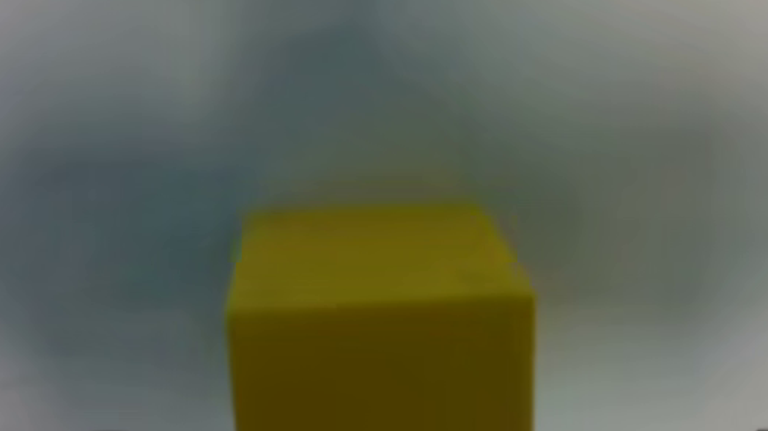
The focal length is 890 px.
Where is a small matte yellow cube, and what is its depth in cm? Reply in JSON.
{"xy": [383, 320], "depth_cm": 11.8}
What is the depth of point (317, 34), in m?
0.140
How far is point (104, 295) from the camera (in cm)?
14.9
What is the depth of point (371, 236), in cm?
14.0
